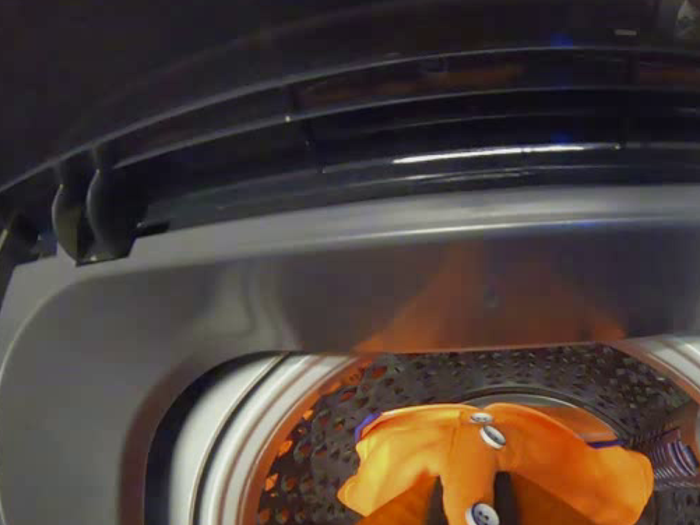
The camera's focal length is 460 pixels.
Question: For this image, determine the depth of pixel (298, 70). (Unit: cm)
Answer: approx. 8.6 cm

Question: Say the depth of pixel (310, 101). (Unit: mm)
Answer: approx. 92 mm

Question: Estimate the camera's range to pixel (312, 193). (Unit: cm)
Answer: approx. 10.3 cm

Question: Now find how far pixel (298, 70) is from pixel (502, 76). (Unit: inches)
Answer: approx. 1.6 in

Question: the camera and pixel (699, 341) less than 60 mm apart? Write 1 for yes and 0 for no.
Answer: 0

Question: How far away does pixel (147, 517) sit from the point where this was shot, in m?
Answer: approx. 0.142 m

